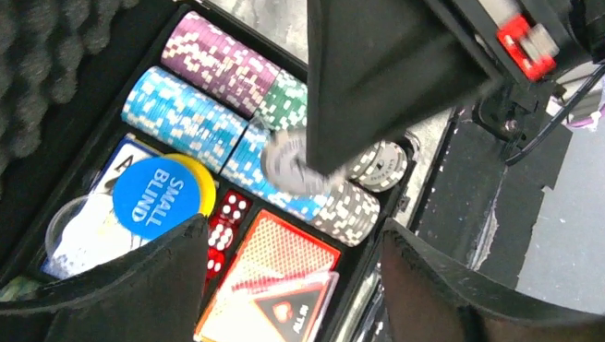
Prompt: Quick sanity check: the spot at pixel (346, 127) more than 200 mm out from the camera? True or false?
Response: False.

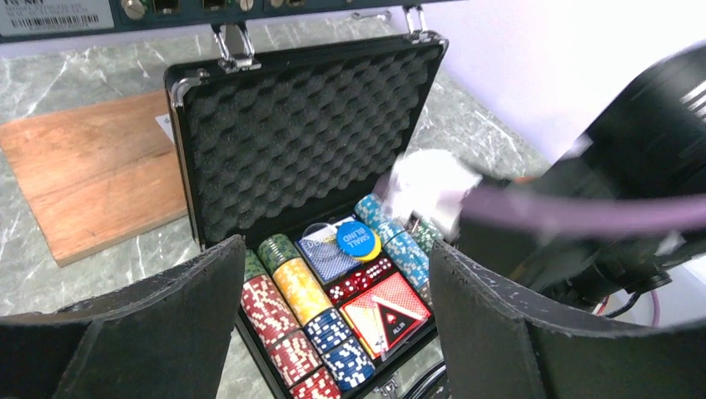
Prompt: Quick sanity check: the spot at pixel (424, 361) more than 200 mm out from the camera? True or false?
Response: True.

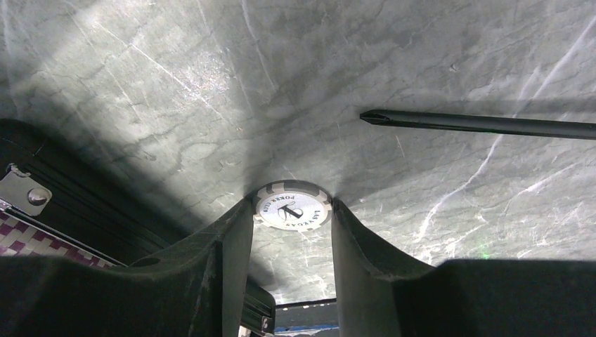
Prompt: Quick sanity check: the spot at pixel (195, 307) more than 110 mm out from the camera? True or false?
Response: False.

